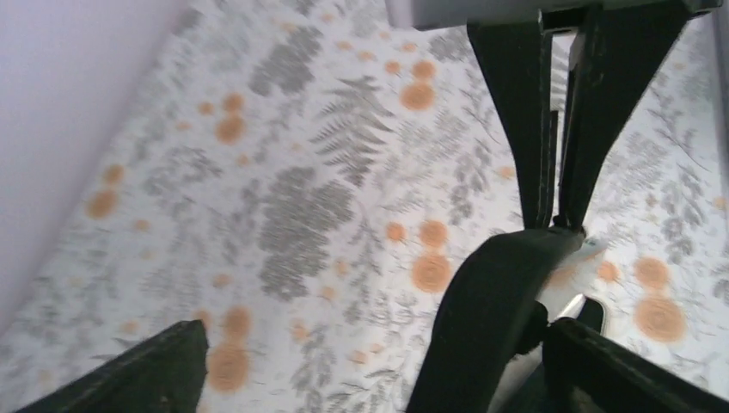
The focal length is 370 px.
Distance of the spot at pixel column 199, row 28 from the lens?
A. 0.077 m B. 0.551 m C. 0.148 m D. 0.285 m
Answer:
B
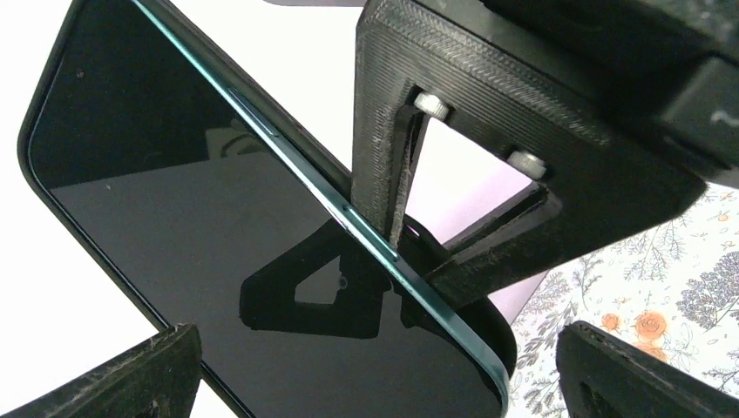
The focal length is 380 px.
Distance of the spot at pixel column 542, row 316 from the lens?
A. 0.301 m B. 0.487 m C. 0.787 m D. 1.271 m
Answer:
B
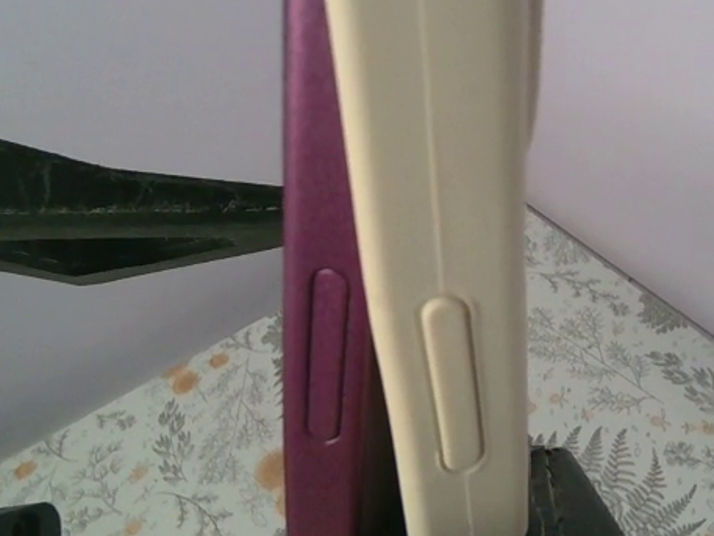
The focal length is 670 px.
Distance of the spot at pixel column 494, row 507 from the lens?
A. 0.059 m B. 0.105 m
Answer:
A
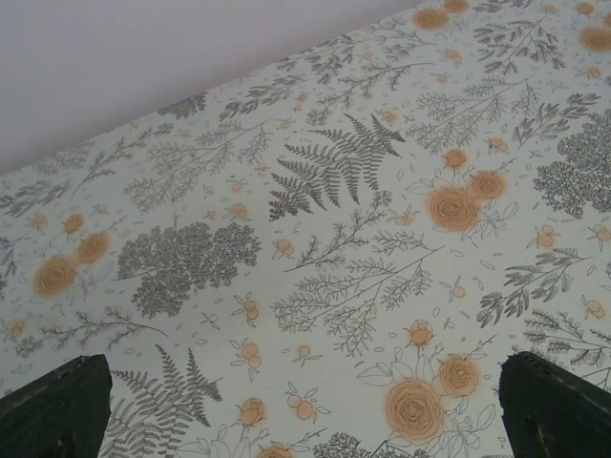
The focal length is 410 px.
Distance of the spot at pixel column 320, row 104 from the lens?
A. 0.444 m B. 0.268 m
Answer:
A
